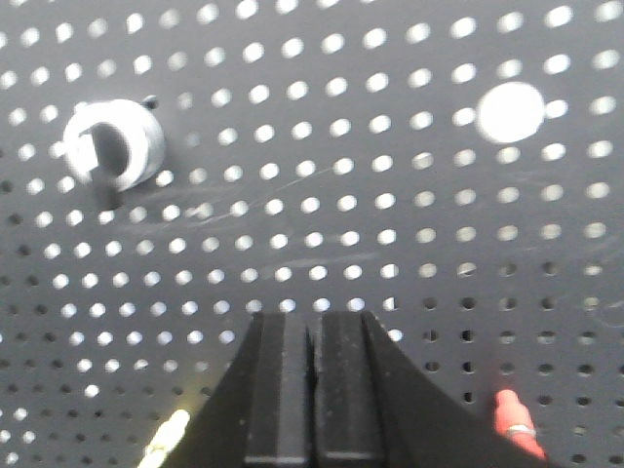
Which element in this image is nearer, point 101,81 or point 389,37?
point 389,37

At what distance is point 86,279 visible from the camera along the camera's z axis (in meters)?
0.248

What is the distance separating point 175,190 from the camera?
0.737ft

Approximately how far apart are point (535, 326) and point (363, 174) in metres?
0.102

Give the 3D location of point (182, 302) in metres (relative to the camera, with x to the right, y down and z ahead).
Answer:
(-0.064, 0.042, 0.243)

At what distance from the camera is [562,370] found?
0.718 feet

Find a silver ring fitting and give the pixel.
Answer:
(115, 143)

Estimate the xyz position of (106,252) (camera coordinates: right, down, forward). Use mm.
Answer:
(-101, 16, 241)

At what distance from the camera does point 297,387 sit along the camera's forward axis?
0.084m

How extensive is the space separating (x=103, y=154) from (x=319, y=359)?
149 millimetres

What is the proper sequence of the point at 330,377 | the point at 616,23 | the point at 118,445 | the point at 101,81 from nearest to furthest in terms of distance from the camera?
the point at 330,377
the point at 616,23
the point at 101,81
the point at 118,445

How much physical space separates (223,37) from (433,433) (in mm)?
178

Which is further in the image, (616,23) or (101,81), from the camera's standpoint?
(101,81)

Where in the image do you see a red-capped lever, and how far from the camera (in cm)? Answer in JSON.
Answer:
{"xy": [518, 423], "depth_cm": 21.5}

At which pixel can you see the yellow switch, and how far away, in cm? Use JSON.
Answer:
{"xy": [164, 438], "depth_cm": 24.8}

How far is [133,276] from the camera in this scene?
9.56 inches

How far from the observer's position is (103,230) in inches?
9.35

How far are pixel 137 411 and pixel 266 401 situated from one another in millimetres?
223

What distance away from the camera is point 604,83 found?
180mm

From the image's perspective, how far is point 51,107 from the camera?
22.2 cm
